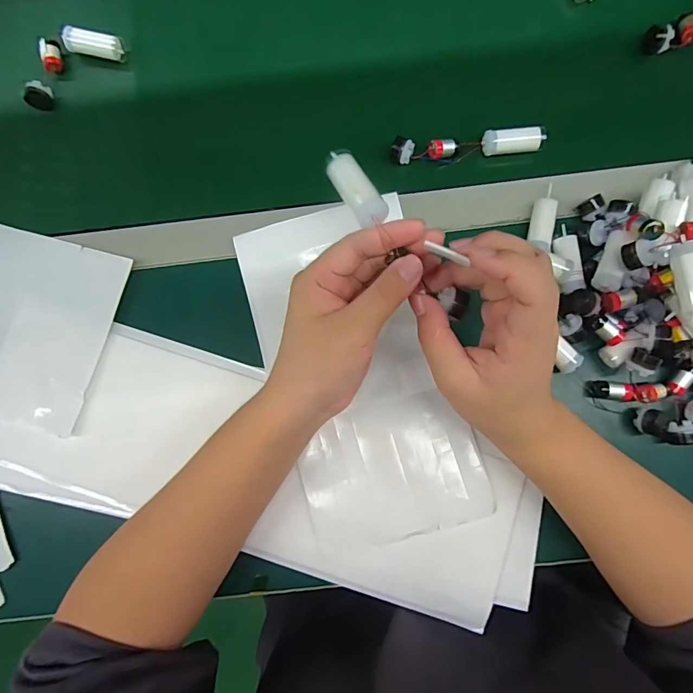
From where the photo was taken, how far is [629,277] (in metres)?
0.35

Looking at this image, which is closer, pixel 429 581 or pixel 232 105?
pixel 429 581

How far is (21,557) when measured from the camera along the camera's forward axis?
1.231 feet

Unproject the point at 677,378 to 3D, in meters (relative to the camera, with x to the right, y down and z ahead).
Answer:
(0.277, 0.027, 0.357)

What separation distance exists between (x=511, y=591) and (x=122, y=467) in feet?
1.14

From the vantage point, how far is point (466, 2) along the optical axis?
1.702 feet

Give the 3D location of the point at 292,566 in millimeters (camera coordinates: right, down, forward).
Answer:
(-45, 185, 359)

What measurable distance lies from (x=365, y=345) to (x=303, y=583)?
0.752ft

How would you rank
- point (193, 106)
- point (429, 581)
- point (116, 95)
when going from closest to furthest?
1. point (429, 581)
2. point (116, 95)
3. point (193, 106)

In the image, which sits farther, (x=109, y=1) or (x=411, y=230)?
(x=109, y=1)

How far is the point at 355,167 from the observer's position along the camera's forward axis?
27.0cm

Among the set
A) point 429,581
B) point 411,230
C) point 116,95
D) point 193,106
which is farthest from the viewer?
point 193,106

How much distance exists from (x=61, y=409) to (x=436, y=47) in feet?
1.97

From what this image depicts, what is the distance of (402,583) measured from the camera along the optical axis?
1.162ft

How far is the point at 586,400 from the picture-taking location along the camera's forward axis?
14.65 inches

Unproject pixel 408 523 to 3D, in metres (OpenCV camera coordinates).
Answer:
(0.052, 0.148, 0.357)

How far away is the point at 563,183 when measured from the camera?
40.2cm

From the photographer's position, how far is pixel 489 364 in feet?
0.85

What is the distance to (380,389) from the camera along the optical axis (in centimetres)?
37.0

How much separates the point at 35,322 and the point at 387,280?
1.083ft

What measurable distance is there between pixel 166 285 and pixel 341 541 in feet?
0.91

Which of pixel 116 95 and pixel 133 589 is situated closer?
pixel 133 589

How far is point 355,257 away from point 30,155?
0.40 m
